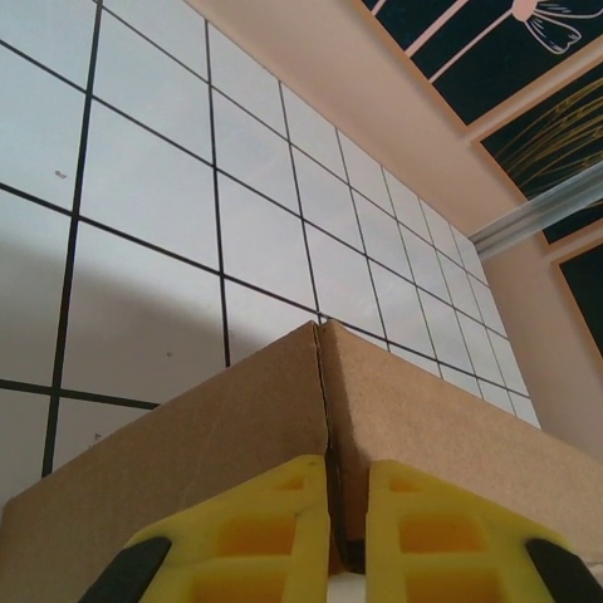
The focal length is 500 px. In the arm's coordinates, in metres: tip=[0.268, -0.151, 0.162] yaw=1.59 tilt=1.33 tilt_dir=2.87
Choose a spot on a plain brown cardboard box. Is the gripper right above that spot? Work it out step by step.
Plain brown cardboard box: pixel (322, 388)
Going straight down, the gripper lands at: (86, 568)
Offset right in the image: about -0.005 m (measured in the arm's xy plane; from this camera angle, the point appears right of the landing spot)
Offset up in the image: about 0.018 m
Image right, in the arm's axes = (cos(yaw), sin(yaw)) = (cos(1.59), sin(1.59)) = (-0.019, 1.000)
Image up, in the arm's axes = (-sin(yaw), cos(yaw)) = (-1.000, -0.019)
Move = offset right * image right + offset up * image up = -0.005 * (-0.019, 1.000) + 0.018 * (-1.000, -0.019) = (-0.018, -0.005) m
Goal = tip + move = (0.268, -0.151) + (-0.018, -0.005) = (0.250, -0.156) m
Distance to move = sqrt((-0.018)^2 + (-0.005)^2) = 0.019 m
Lined up (within 0.02 m)? 0.019 < 0.02, so yes
